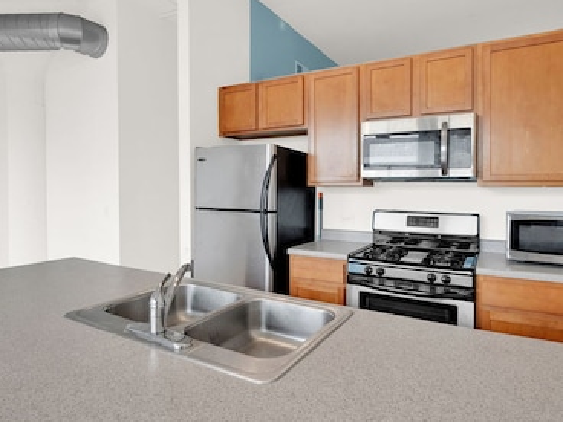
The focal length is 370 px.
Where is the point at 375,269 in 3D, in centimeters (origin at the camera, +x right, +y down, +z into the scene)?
(59, 36, 237)

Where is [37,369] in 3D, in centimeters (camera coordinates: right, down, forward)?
(-55, 35, 87)

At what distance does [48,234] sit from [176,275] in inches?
156

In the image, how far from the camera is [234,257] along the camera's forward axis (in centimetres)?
279

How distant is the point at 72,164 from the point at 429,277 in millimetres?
3815

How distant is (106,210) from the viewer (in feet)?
12.6

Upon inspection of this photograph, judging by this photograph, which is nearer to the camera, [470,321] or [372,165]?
[470,321]

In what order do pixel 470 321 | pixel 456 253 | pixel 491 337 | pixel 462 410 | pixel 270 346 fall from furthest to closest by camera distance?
pixel 456 253 → pixel 470 321 → pixel 270 346 → pixel 491 337 → pixel 462 410

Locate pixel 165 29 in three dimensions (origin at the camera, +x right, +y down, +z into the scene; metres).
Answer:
(-1.30, -2.06, 4.09)

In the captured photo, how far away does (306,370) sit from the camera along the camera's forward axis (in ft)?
2.82

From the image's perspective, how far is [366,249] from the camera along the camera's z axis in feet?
8.66

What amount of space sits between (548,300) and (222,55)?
2.84 metres

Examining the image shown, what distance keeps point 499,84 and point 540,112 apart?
0.92 ft

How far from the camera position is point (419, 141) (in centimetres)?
244

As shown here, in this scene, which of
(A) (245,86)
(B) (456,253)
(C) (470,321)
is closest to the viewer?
(C) (470,321)

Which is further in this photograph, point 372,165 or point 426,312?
point 372,165

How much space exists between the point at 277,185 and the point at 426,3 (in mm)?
2526

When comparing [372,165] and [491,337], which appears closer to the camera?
[491,337]

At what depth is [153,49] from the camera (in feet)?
13.1

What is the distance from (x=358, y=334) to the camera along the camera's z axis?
1065 millimetres

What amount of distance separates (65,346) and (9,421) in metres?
0.31

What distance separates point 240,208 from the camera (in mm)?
2742

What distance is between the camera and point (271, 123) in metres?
2.98
